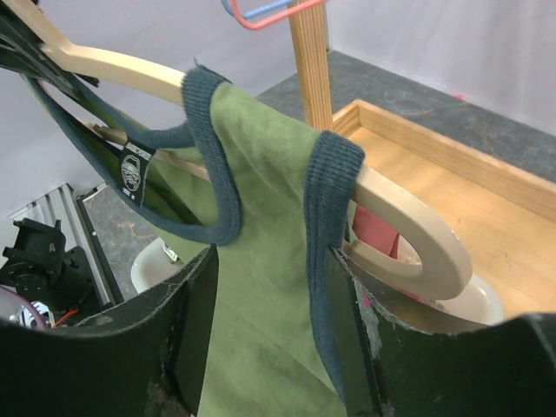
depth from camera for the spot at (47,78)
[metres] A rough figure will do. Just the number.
0.22

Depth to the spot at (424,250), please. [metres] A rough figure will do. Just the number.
0.12

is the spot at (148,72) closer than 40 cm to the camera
yes

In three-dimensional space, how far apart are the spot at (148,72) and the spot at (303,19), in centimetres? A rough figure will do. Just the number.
35

